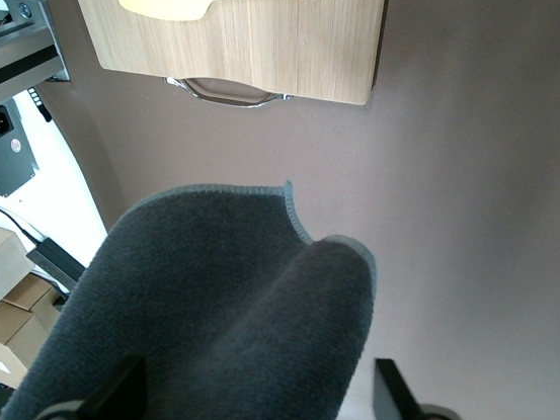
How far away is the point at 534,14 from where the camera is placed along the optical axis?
23.1 cm

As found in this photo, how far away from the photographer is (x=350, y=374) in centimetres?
14.4

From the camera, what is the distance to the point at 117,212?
0.513 meters

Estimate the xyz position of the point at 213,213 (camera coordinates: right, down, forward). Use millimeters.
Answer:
(-32, 2, 190)

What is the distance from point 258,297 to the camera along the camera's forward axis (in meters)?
0.165

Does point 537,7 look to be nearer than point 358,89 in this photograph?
Yes

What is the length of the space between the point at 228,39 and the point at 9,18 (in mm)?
232

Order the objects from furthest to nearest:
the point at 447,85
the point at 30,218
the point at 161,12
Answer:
the point at 30,218, the point at 161,12, the point at 447,85

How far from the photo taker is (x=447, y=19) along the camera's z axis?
0.815ft

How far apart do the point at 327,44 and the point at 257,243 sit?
164 millimetres

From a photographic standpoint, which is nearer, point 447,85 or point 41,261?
point 447,85

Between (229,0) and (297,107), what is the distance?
0.092 metres

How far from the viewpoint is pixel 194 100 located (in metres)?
0.357

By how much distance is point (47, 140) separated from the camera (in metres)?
0.474

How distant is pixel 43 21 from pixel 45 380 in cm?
33.6

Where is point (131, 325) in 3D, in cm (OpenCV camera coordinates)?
(-6.0, 4.7, 15.8)

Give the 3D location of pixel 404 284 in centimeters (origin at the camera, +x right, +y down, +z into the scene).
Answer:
(13.3, 8.0, 41.1)

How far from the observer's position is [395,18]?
259 mm

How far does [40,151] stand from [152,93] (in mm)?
223

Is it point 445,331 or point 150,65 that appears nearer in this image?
point 150,65

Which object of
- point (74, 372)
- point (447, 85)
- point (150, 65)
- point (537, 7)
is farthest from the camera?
point (150, 65)

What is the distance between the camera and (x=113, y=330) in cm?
15.5

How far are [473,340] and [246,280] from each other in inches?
14.33
